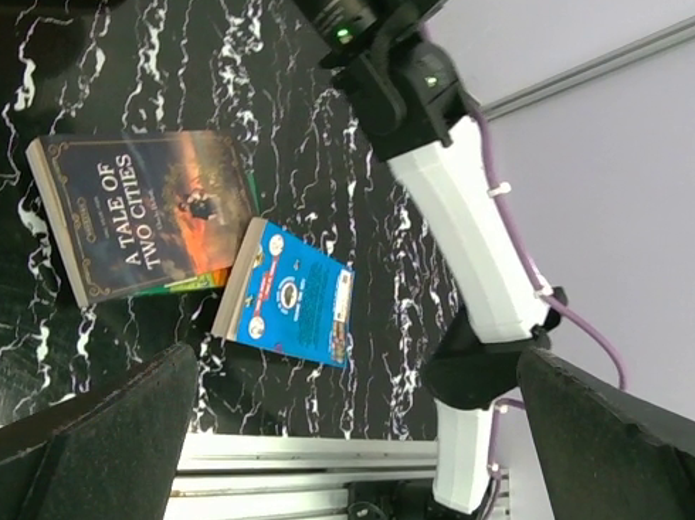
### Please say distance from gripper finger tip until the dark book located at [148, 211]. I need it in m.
0.435

